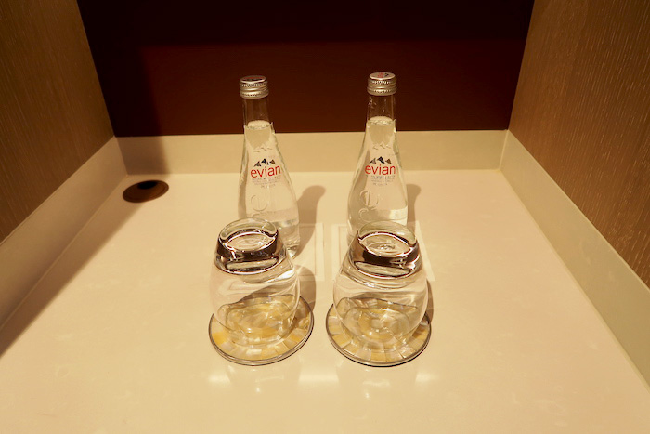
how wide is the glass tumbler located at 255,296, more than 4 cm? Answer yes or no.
Yes
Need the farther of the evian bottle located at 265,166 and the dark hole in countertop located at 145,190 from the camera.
The dark hole in countertop
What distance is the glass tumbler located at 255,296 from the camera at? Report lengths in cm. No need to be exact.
Approx. 55 cm
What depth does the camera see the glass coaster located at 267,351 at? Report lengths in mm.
Approx. 535 mm
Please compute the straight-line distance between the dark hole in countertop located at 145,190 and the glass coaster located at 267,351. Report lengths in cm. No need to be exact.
Approx. 36 cm
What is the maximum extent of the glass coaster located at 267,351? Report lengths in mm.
Approx. 92 mm
